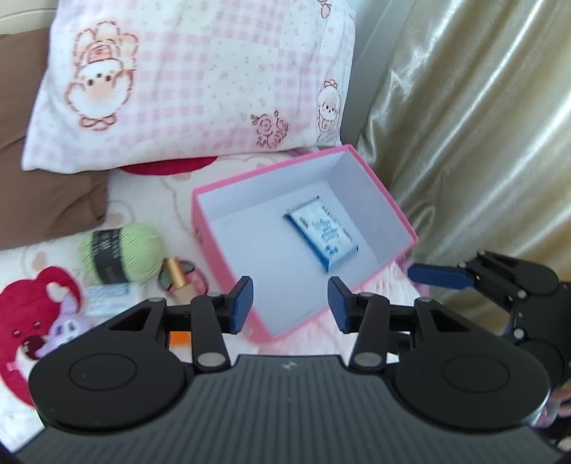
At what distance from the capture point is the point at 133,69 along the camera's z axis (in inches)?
10.43

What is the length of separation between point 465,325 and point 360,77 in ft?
3.300

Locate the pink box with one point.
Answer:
(228, 271)

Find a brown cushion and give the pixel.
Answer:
(46, 203)

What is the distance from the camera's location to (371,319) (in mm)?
82

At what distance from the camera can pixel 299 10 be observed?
0.392 m

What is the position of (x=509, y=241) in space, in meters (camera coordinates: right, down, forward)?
(0.582, 0.056, 0.515)

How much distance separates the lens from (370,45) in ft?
2.538

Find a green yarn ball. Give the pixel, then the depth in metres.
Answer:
[120, 252], 0.279 metres

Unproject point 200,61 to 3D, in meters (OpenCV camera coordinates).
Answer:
(-0.134, -0.245, 0.343)

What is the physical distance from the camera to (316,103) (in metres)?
0.519

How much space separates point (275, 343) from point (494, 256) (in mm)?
301

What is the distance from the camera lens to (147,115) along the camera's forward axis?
0.315 metres

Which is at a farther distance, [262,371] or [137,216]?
[137,216]

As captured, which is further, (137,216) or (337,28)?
(337,28)

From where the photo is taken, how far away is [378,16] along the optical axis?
2.239 ft

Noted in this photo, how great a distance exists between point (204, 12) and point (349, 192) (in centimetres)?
40.5

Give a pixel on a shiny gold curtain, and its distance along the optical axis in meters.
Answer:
(482, 143), 0.553 meters

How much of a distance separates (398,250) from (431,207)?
448 mm

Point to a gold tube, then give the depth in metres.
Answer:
(177, 277), 0.343 metres

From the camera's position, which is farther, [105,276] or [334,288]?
[105,276]

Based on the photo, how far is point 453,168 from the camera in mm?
659

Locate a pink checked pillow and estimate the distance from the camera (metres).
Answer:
(186, 79), 0.342 metres
